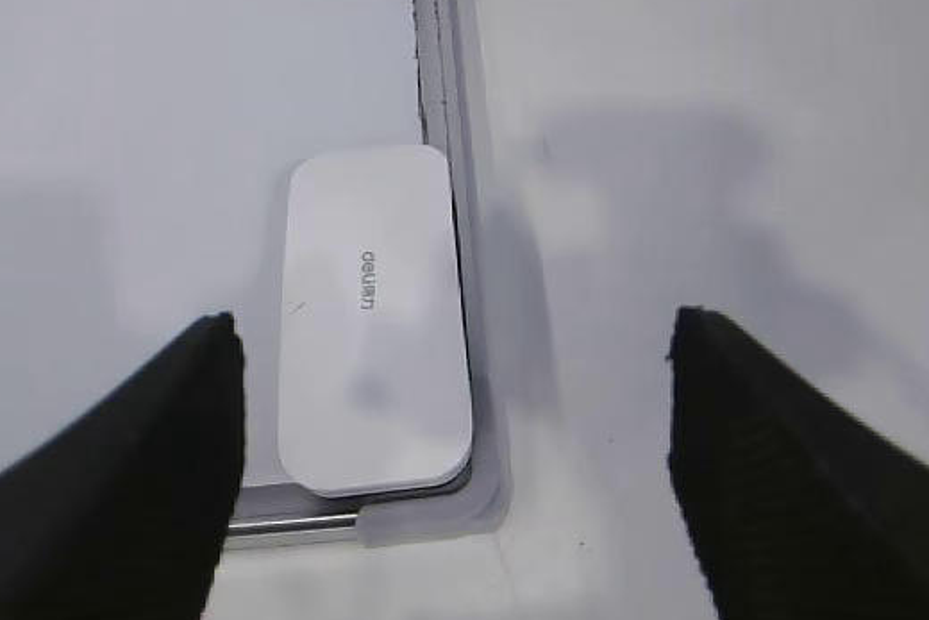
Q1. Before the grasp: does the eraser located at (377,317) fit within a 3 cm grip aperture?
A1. No.

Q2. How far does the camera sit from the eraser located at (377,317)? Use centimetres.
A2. Roughly 29.1 cm.

